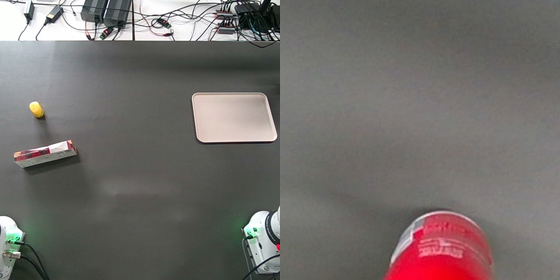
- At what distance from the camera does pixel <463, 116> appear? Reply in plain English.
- Pixel <463, 116> lies at roughly 0.296 m from the camera.
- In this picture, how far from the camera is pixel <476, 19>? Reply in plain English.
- Pixel <476, 19> sits 0.291 m from the camera.
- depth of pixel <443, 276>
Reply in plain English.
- The z-distance from the camera to pixel <443, 276> is 0.184 m.
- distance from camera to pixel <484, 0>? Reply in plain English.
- Pixel <484, 0> has a depth from the camera of 0.290 m.
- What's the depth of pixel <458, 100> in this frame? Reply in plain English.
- The camera sees pixel <458, 100> at a depth of 0.296 m.
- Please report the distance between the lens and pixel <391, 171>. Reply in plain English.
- Pixel <391, 171> has a depth from the camera of 0.302 m.
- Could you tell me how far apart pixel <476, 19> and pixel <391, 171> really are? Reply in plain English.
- As the crow flies, pixel <476, 19> to pixel <391, 171> is 0.093 m.
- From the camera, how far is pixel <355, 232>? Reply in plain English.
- The scene depth at pixel <355, 232> is 0.307 m.
